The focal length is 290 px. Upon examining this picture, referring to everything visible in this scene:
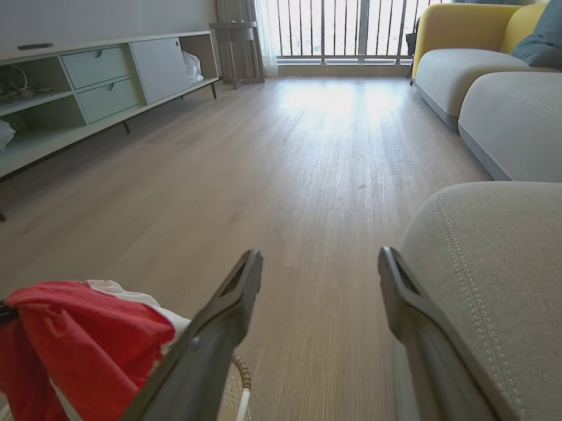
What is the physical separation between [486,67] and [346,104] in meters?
1.007

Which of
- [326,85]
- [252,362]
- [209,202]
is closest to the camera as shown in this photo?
[252,362]

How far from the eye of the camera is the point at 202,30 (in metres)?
2.834

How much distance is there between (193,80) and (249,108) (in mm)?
424

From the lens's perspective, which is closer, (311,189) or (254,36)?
(311,189)

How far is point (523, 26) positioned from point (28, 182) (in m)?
2.882

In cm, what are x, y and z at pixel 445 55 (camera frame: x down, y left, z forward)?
(-98.3, -103.6, 170.7)

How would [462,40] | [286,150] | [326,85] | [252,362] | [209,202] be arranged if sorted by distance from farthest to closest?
[326,85], [462,40], [286,150], [209,202], [252,362]

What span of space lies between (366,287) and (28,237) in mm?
1101

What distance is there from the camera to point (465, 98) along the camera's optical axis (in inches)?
50.23

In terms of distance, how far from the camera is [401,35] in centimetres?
300.7

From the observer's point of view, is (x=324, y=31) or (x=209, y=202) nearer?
(x=209, y=202)

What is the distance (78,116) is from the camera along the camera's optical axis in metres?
1.383

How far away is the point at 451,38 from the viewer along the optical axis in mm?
2089

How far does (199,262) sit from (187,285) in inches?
3.36

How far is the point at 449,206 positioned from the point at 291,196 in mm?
761

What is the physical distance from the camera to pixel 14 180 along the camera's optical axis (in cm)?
144.3

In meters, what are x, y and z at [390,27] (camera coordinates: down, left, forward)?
(-1.987, -1.182, 2.998)

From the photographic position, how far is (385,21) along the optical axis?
2.984 metres

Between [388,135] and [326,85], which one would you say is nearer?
[388,135]

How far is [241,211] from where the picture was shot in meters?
1.036

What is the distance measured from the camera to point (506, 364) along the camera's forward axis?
7.33 inches

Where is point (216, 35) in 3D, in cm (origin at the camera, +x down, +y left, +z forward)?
(-166.9, 60.9, 284.1)
